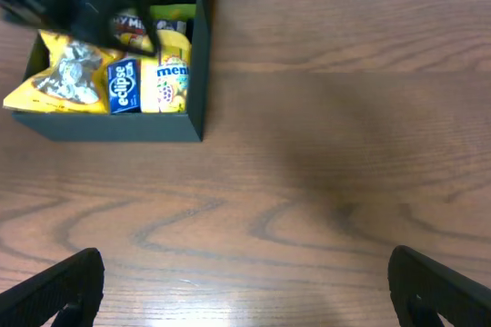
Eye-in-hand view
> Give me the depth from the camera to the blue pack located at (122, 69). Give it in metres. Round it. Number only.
0.35
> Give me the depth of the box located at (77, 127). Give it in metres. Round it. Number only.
0.35
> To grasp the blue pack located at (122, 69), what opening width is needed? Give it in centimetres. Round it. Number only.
4
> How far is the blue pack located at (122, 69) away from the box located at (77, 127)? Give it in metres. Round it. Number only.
0.09
